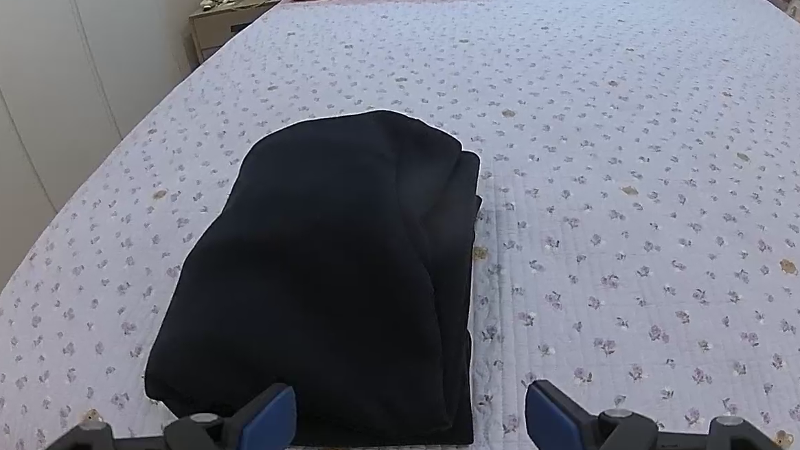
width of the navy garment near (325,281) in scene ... 266 millimeters.
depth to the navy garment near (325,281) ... 422 millimeters.
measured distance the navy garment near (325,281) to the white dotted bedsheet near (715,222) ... 468 millimeters.
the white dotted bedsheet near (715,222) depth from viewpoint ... 549 millimeters.
